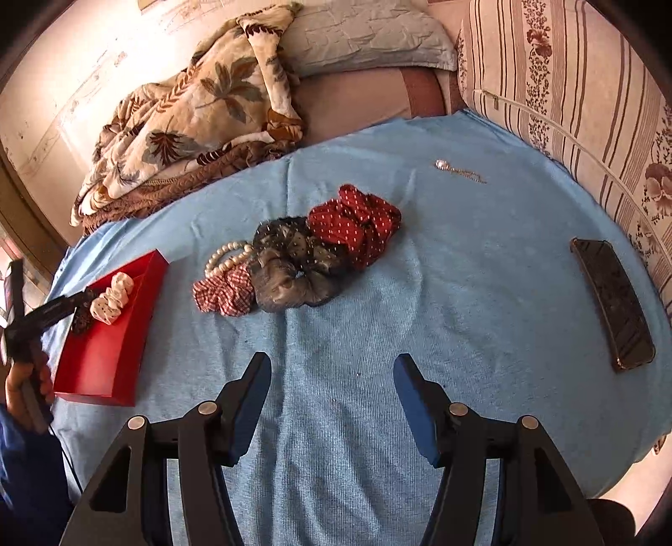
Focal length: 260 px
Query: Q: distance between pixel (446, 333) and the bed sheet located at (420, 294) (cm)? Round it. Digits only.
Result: 4
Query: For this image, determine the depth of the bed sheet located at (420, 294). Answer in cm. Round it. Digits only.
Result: 22
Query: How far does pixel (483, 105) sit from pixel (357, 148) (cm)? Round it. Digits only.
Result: 30
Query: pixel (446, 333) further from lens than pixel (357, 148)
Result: No
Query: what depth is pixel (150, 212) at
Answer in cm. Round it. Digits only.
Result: 52
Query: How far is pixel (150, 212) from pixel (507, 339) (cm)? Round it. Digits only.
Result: 74
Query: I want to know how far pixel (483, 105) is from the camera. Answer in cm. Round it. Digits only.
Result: 36
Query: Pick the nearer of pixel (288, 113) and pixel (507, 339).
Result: pixel (507, 339)
